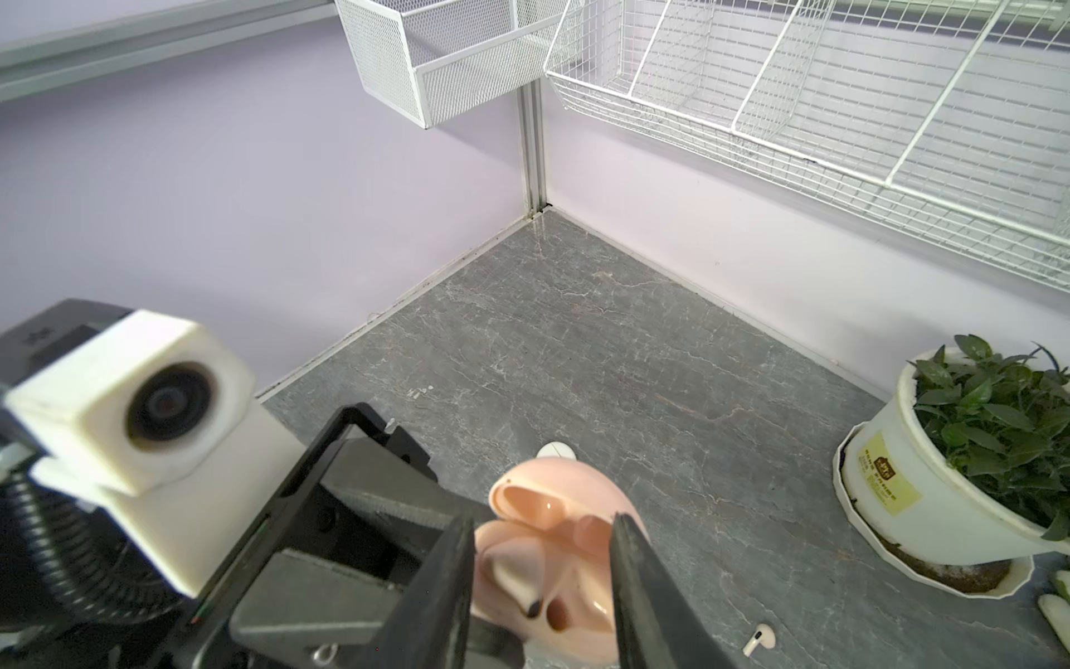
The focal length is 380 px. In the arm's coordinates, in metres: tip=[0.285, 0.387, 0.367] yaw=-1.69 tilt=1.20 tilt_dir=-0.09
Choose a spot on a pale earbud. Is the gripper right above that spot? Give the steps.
Pale earbud: at (513, 570)
Going straight down, the gripper lands at: (539, 544)
Offset right in the image ≈ -0.006 m
Offset up in the image ≈ -0.006 m
Image right, in the arm's axes = (cos(yaw), sin(yaw)) = (cos(-1.69), sin(-1.69)) = (-0.119, -0.993)
Image up, in the arm's axes = (-sin(yaw), cos(yaw)) = (0.993, -0.119)
Move = offset right * image right + offset up * image up = -0.006 * (-0.119, -0.993) + (-0.006) * (0.993, -0.119) = (-0.005, 0.007) m
New position = tip + move = (0.285, 0.387) + (-0.005, 0.007) = (0.280, 0.394) m
Distance to move = sqrt((-0.005)^2 + 0.007^2) = 0.009 m
Lined up (within 0.02 m)? 0.009 < 0.02, so yes
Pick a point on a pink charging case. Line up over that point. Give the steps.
Pink charging case: at (578, 616)
Going straight down, the gripper lands at: (539, 544)
Offset right in the image ≈ 0.010 m
Offset up in the image ≈ -0.014 m
Image right, in the arm's axes = (cos(yaw), sin(yaw)) = (cos(-1.69), sin(-1.69)) = (-0.119, -0.993)
Image up, in the arm's axes = (-sin(yaw), cos(yaw)) = (0.993, -0.119)
Move = offset right * image right + offset up * image up = 0.010 * (-0.119, -0.993) + (-0.014) * (0.993, -0.119) = (-0.015, -0.008) m
New position = tip + move = (0.285, 0.387) + (-0.015, -0.008) = (0.270, 0.379) m
Distance to move = sqrt((-0.015)^2 + (-0.008)^2) = 0.017 m
Lined up to begin with (within 0.02 m)? 0.017 < 0.02, so yes
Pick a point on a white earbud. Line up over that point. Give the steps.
White earbud: at (758, 637)
Going straight down, the gripper lands at: (539, 544)
Offset right in the image ≈ 0.177 m
Offset up in the image ≈ 0.002 m
Image right, in the arm's axes = (cos(yaw), sin(yaw)) = (cos(-1.69), sin(-1.69)) = (-0.119, -0.993)
Image up, in the arm's axes = (-sin(yaw), cos(yaw)) = (0.993, -0.119)
Move = offset right * image right + offset up * image up = 0.177 * (-0.119, -0.993) + 0.002 * (0.993, -0.119) = (-0.019, -0.176) m
New position = tip + move = (0.285, 0.387) + (-0.019, -0.176) = (0.266, 0.211) m
Distance to move = sqrt((-0.019)^2 + (-0.176)^2) = 0.177 m
Lined up to begin with (within 0.02 m)? 0.177 >= 0.02, so no
